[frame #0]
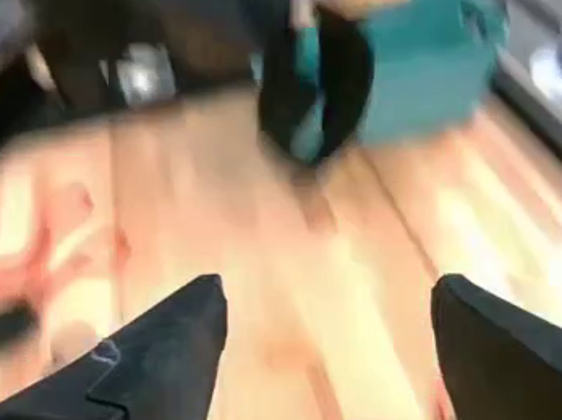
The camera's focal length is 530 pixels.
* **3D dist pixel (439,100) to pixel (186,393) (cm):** 39.8
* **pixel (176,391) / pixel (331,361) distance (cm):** 26.5
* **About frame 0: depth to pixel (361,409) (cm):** 30.2
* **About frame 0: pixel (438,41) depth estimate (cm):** 51.0
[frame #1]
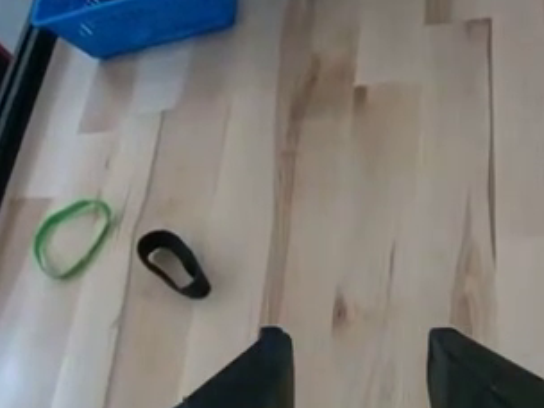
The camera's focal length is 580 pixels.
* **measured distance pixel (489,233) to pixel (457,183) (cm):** 3.6
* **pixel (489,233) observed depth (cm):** 30.9
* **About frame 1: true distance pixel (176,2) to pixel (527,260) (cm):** 29.3
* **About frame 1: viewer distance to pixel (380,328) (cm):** 30.6
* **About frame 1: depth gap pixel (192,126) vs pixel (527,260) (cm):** 12.7
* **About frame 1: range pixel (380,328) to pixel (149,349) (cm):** 14.2
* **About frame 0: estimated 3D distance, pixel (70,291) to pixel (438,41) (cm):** 39.9
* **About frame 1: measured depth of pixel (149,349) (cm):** 35.2
